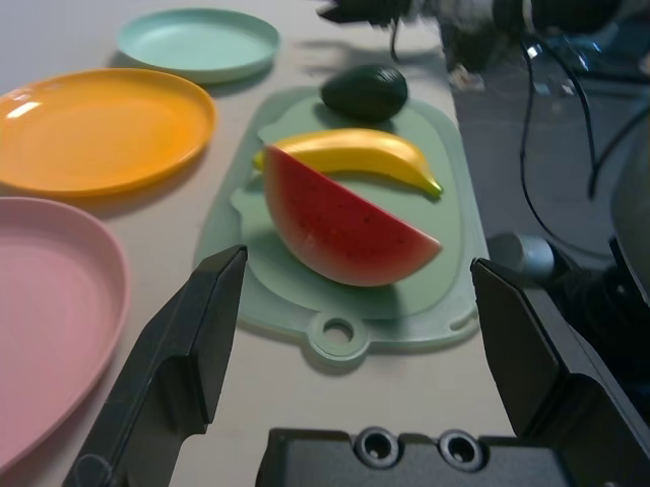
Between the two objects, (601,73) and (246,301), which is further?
(601,73)

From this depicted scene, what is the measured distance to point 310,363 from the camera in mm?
247

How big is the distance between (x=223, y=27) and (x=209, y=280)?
21.97 inches

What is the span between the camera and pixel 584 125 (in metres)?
2.12

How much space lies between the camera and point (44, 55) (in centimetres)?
47.0

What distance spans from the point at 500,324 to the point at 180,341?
0.265ft

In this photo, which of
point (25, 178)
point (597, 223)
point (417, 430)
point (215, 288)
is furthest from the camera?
point (597, 223)

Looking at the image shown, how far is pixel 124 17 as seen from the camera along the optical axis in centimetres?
55.4

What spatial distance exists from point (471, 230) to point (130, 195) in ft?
0.94

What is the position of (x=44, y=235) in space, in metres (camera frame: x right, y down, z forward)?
(-0.202, -0.008, 0.285)

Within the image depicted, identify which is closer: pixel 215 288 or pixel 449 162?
pixel 215 288

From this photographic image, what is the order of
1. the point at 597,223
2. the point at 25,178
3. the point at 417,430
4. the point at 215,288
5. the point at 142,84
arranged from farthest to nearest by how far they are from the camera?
the point at 597,223, the point at 142,84, the point at 25,178, the point at 417,430, the point at 215,288

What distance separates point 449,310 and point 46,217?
0.29 m

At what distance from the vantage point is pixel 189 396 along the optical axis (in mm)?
86

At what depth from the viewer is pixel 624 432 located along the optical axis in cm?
6.9

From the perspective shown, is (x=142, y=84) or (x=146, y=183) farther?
(x=142, y=84)

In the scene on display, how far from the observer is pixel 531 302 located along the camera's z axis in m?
0.10

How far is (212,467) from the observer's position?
205 mm

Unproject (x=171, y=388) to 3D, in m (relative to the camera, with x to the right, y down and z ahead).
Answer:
(-0.031, 0.029, 0.081)

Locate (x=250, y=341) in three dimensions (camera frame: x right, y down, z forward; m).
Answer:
(-0.048, 0.061, 0.255)

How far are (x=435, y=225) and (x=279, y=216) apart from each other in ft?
0.44

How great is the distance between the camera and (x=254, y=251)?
30.1 centimetres

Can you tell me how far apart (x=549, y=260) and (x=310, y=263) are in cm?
32.2
